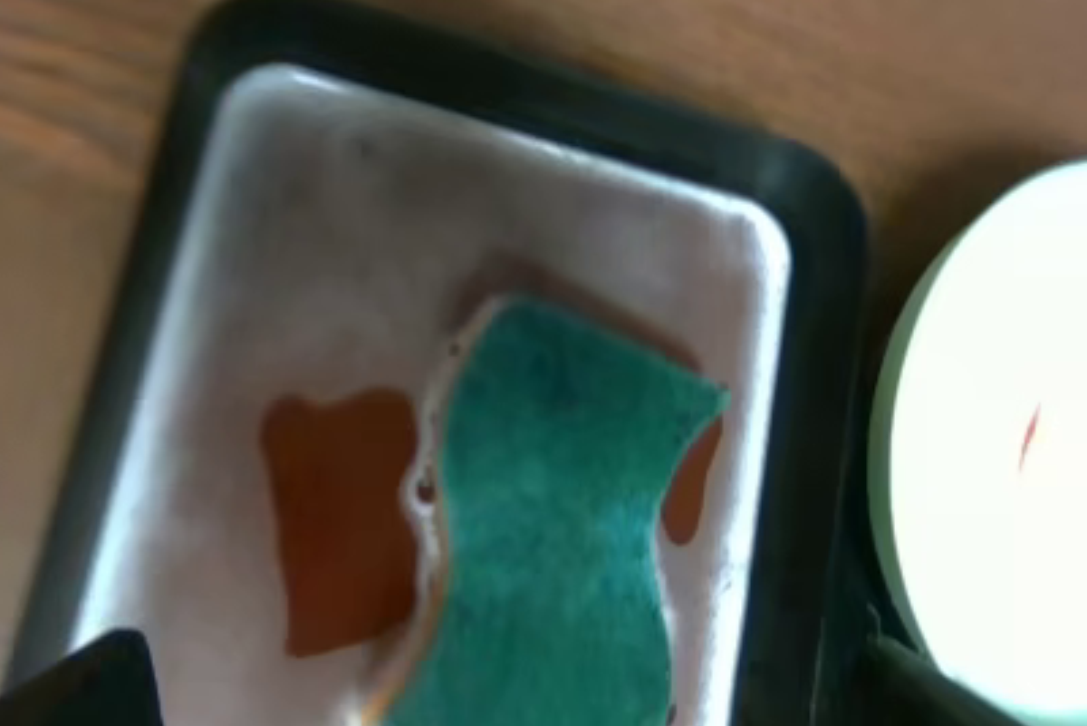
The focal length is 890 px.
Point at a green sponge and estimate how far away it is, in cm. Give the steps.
Pixel: (547, 558)
Opposite edges: (417, 530), (664, 581)
Apparent size = √((664 - 417)² + (581 - 530)²) = 252 px
Physical size ≈ 6.9 cm
Distance = focal length × physical size / apparent size = 890 × 6.9 / 252 = 24.4 cm
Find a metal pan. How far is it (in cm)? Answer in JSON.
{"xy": [205, 341], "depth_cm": 22.9}
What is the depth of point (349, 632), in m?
0.228
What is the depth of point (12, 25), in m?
0.241
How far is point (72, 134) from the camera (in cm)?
24.0
